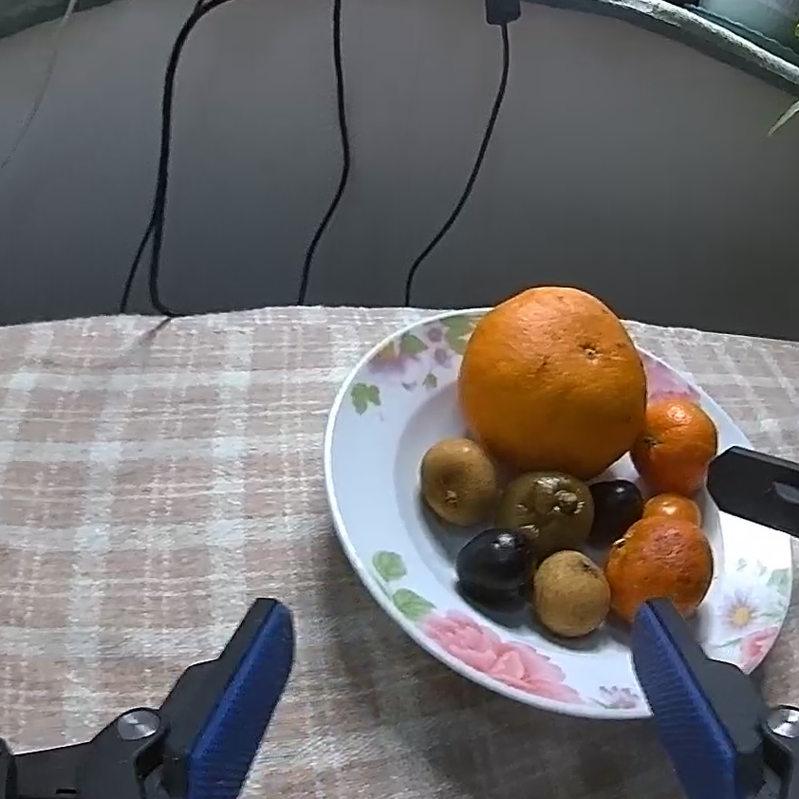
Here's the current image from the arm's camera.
1. Where along the depth axis is the small dark fruit at (492, 566), counting from the camera?
about 17.2cm
2. is the small dark fruit at (492, 566) over 1cm wide
Answer yes or no.
yes
3. Please tell me the depth of the white flowered plate as seen from the camera.
about 21.0cm
